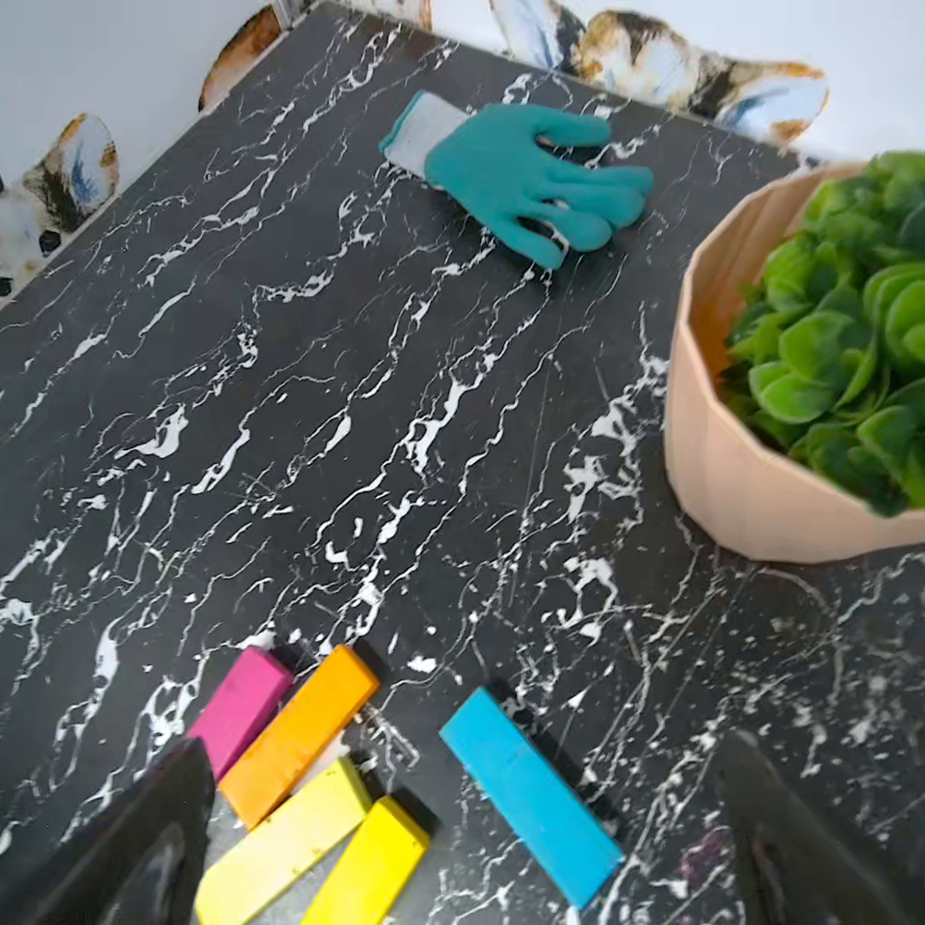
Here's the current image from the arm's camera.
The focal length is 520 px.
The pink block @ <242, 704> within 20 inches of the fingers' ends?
yes
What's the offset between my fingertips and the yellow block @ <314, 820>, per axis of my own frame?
left: 3.0 inches, down: 6.4 inches and forward: 3.5 inches
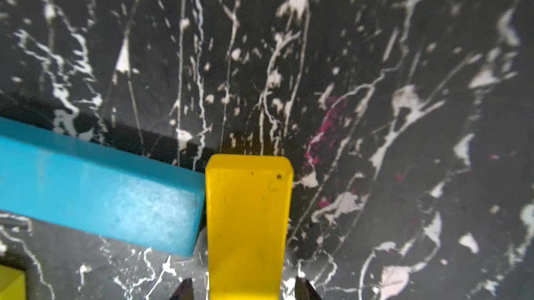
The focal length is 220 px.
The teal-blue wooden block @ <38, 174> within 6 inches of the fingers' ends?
yes
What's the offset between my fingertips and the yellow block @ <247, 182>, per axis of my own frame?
left: 0.0 inches, up: 2.0 inches and forward: 0.0 inches
